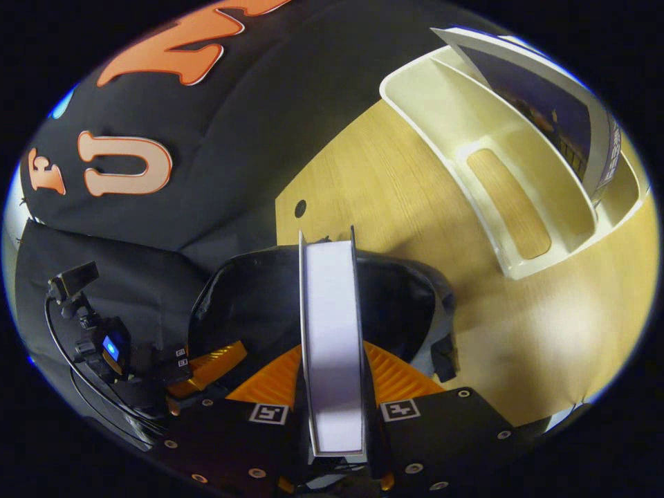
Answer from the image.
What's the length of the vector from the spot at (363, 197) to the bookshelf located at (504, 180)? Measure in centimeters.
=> 28.0 cm.
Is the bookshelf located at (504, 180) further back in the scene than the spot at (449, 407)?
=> Yes.
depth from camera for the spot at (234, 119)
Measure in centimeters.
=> 40.6 cm.
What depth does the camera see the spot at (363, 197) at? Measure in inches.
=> 18.1 in.
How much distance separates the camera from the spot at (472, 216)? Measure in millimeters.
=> 294 mm.
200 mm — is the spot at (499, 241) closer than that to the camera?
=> No.
